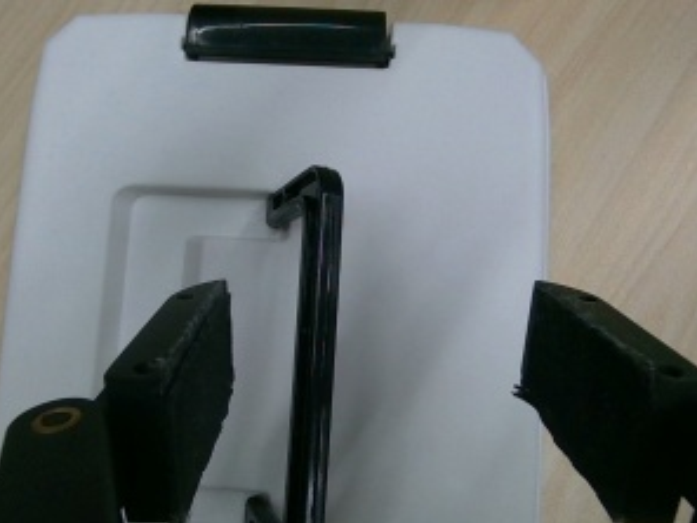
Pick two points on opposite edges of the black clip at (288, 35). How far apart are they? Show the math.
Actual size ≈ 6.8 cm
Edges: (187, 31), (392, 40)
Size in the image = √((392 − 187)² + (40 − 31)²) = 205 px
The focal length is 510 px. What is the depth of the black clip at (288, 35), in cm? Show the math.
Depth = focal length × actual size / size in the image = 510 × 6.8 / 205 = 16.9 cm
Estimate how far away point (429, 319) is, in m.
0.16
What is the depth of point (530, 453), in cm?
16.0
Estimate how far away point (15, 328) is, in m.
0.17
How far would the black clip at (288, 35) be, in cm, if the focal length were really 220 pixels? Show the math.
Depth = focal length × actual size / size in the image = 220 × 6.8 / 205 = 7.3 cm
